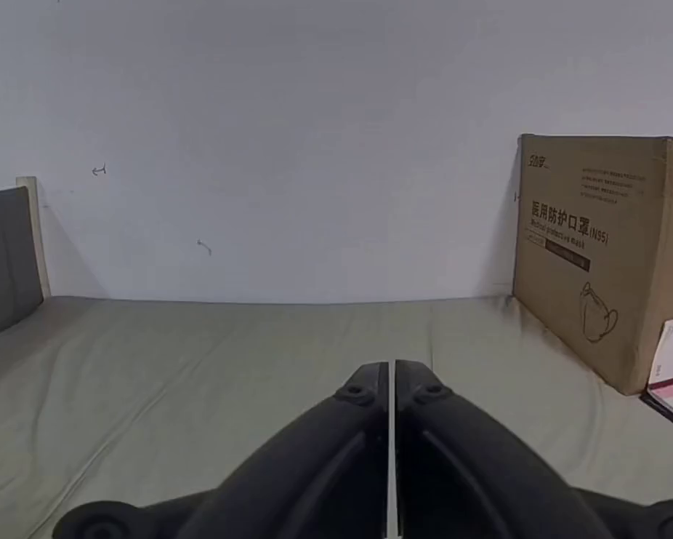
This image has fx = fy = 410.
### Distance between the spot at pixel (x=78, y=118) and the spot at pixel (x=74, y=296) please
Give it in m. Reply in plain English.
The spot at pixel (x=78, y=118) and the spot at pixel (x=74, y=296) are 0.560 meters apart.

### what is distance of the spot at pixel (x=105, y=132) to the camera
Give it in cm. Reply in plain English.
Looking through the camera, the spot at pixel (x=105, y=132) is about 106.4 centimeters away.

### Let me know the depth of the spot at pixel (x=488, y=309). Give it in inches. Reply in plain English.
The spot at pixel (x=488, y=309) appears at a camera distance of 44.0 inches.

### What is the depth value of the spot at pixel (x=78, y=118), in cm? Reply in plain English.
In this image, the depth of the spot at pixel (x=78, y=118) is roughly 104.8 centimeters.

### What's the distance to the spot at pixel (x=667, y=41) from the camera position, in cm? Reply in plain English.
The distance between the lens and the spot at pixel (x=667, y=41) is 95.0 centimeters.

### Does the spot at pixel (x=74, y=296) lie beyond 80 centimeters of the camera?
Yes

